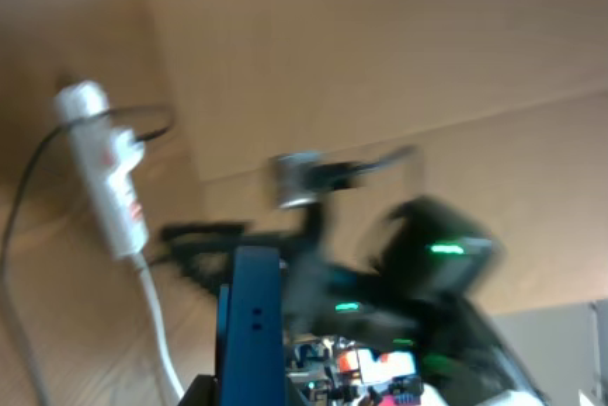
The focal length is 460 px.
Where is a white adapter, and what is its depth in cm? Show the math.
Position in the image: (108, 152)
Endpoints: (83, 84), (144, 244)
Apparent span = sqrt((144 - 83)**2 + (244 - 84)**2) = 171 px
True span ~ 20.6 cm
Distance = focal length * true span / apparent span = 460 * 20.6 / 171 = 55.4 cm
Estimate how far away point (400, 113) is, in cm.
85.2
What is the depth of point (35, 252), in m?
0.427
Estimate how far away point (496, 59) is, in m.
0.791
